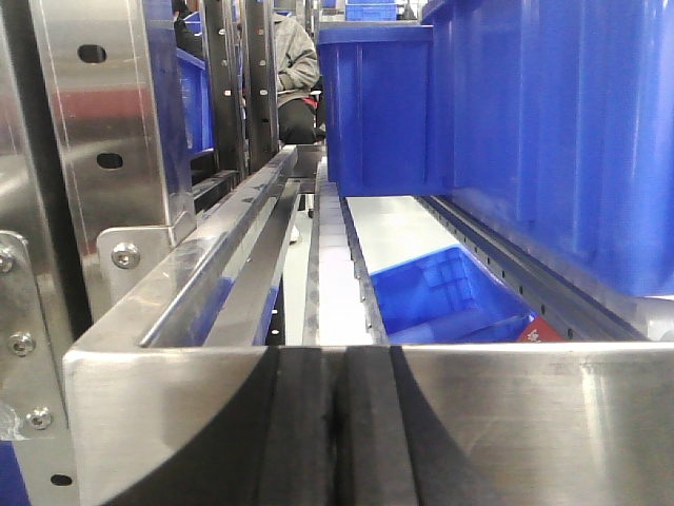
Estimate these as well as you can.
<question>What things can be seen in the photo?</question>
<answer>The photo shows a shiny metal frame with bolts, several plastic bins, part of a person in the background, and dark gripper parts at the bottom edge.</answer>
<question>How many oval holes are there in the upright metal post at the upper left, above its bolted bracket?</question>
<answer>There are two oval holes in the post.</answer>
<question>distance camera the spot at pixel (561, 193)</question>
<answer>The camera depth at the spot at pixel (561, 193) is 11.1 inches.</answer>
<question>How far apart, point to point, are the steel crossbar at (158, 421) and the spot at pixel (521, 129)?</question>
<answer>The direct distance between the steel crossbar at (158, 421) and the spot at pixel (521, 129) works out to 10.1 inches.</answer>
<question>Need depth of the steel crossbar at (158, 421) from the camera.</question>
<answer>The camera sees the steel crossbar at (158, 421) at a depth of 6.4 inches.</answer>
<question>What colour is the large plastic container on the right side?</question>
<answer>Blue</answer>
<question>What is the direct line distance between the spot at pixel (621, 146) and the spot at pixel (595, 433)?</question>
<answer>From the spot at pixel (621, 146) to the spot at pixel (595, 433) it is 5.0 inches.</answer>
